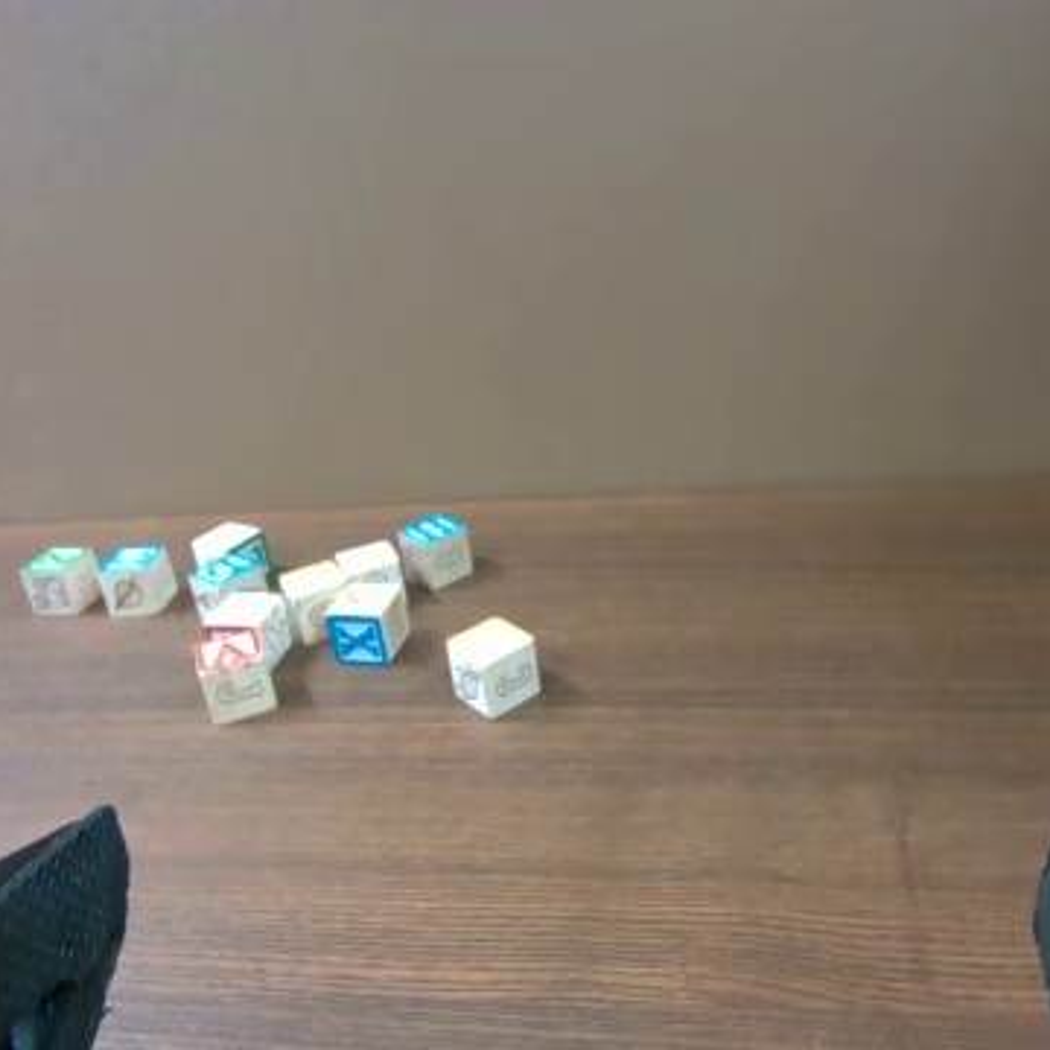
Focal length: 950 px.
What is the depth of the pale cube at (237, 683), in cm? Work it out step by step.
Physical span ~ 3.8 cm
Endpoints: (224, 637), (246, 716)
Span in pixels = sqrt((246 - 224)**2 + (716 - 637)**2) = 82 px
Depth = focal length * physical span / span in pixels = 950 * 3.8 / 82 = 44.0 cm
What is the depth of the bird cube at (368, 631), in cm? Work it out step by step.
Physical span ~ 4.1 cm
Endpoints: (368, 584), (368, 666)
Span in pixels = 666 - 584 = 82 px
Depth = focal length * physical span / span in pixels = 950 * 4.1 / 82 = 47.5 cm
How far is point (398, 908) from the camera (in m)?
0.331
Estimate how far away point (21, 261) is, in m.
0.614
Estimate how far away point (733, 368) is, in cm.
60.0
